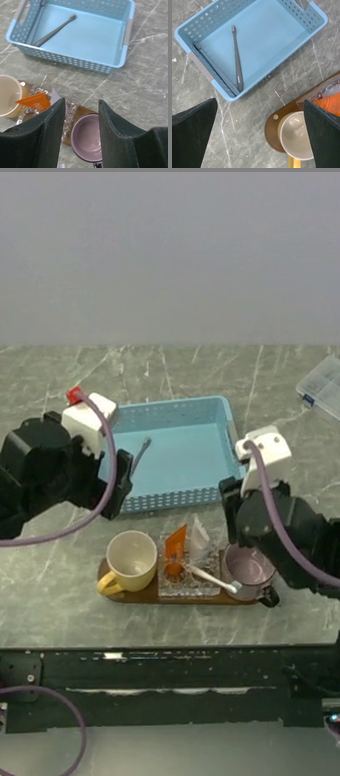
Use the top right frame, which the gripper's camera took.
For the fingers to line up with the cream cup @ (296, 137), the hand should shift 7.6 cm to the right.
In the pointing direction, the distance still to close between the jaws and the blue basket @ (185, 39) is 22.6 cm.
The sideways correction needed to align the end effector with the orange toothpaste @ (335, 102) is 11.7 cm to the right.
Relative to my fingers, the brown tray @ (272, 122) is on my right.
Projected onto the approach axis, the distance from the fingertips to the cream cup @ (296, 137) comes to 4.7 cm.
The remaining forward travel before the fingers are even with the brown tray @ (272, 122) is 7.6 cm.
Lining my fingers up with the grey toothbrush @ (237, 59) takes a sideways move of 7.2 cm to the left.
